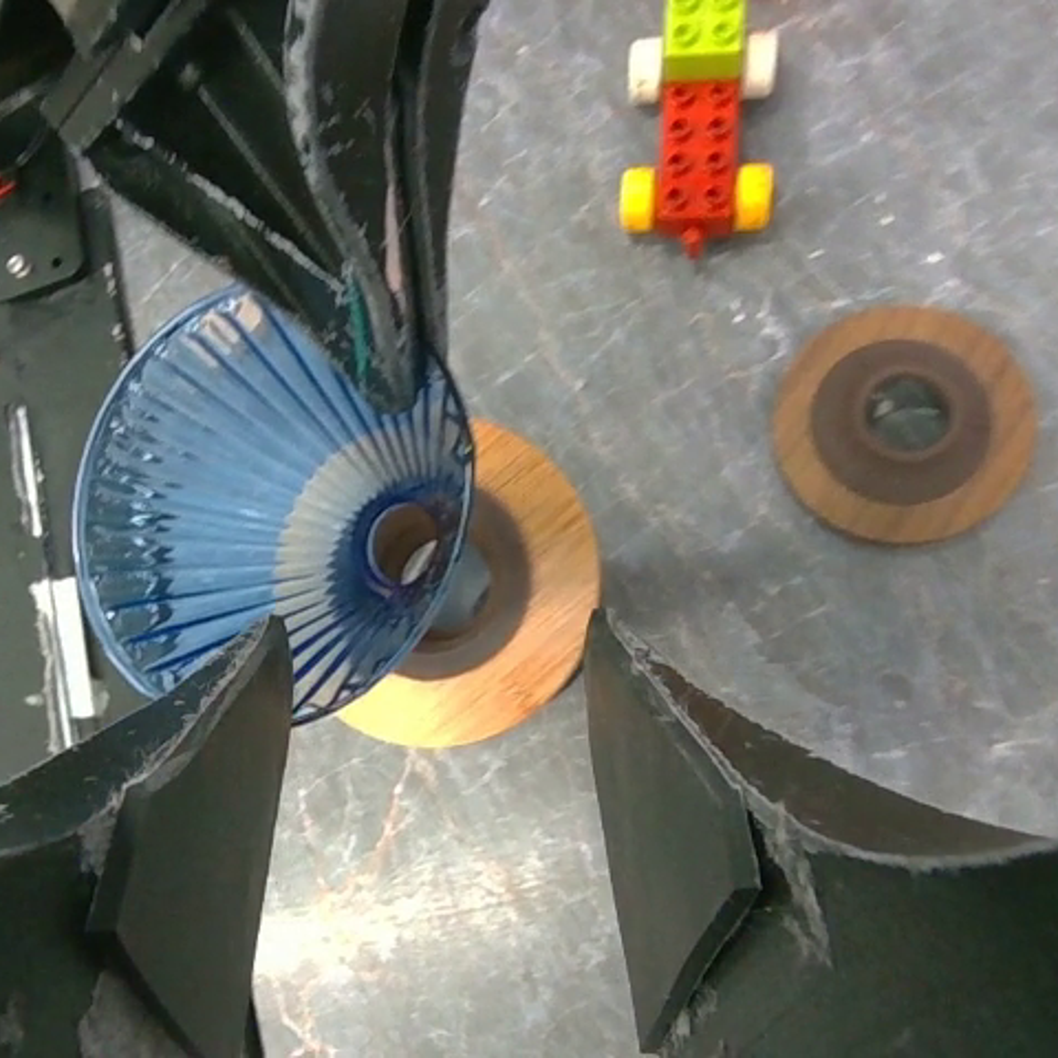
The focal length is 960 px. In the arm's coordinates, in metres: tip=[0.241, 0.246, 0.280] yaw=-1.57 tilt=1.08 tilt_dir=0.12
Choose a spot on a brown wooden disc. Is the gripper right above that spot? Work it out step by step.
Brown wooden disc: pixel (481, 673)
Going straight down, the gripper lands at: (540, 670)
Error right in the image: about -0.017 m
Error up in the image: about 0.000 m
Image right, in the arm's axes = (cos(yaw), sin(yaw)) = (cos(-1.57), sin(-1.57)) = (0.001, -1.000)
Image up, in the arm's axes = (-sin(yaw), cos(yaw)) = (1.000, 0.001)
Move = error right * image right + error up * image up = -0.017 * (0.001, -1.000) + 0.000 * (1.000, 0.001) = (0.000, 0.017) m
Goal = tip + move = (0.241, 0.246) + (0.000, 0.017) = (0.241, 0.263) m
Length of the move = sqrt(0.000^2 + 0.017^2) = 0.017 m
Lined up (within 0.02 m)? 0.017 < 0.02, so yes
